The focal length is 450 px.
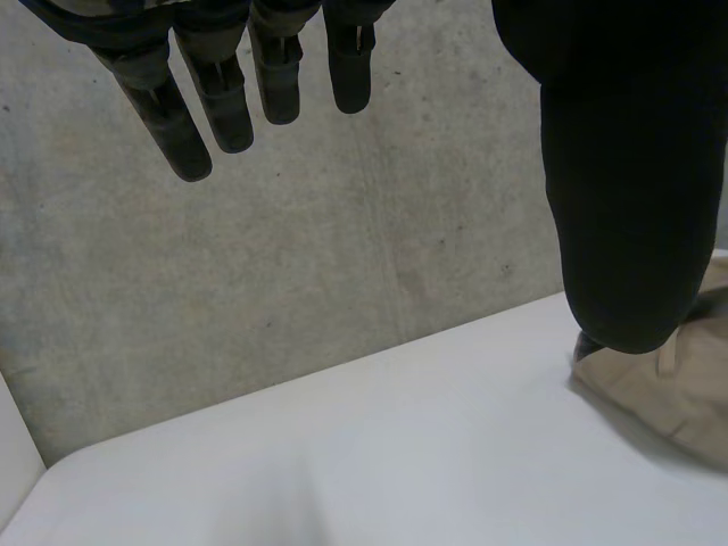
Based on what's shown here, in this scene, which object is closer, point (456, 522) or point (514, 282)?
point (456, 522)

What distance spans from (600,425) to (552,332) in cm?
24.5

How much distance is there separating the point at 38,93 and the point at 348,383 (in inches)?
22.21

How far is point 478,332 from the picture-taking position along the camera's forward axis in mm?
746

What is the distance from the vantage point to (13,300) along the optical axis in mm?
597

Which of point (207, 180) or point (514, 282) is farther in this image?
point (514, 282)

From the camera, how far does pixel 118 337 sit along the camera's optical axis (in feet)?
2.10

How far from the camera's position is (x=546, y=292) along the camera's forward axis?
0.82 meters

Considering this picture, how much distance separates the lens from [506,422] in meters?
0.51

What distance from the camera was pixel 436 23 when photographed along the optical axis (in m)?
0.68

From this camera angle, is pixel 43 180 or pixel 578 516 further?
pixel 43 180

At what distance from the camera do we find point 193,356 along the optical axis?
67.6cm

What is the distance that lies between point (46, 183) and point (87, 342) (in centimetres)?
22.4

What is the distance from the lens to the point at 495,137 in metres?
0.74

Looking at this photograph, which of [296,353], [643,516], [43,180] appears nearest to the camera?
[643,516]

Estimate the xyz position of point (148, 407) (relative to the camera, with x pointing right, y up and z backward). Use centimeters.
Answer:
(-32.8, -19.9, -67.2)

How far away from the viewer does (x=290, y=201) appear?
0.67m

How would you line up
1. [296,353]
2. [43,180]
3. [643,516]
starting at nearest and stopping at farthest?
1. [643,516]
2. [43,180]
3. [296,353]

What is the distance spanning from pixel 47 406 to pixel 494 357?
65.1cm

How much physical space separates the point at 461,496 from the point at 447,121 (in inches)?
21.42

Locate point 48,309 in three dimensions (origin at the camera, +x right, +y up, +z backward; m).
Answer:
(-0.437, -0.046, -0.610)

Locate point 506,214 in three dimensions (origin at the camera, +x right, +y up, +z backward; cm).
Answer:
(24.5, 10.8, -77.2)

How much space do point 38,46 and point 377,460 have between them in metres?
0.65
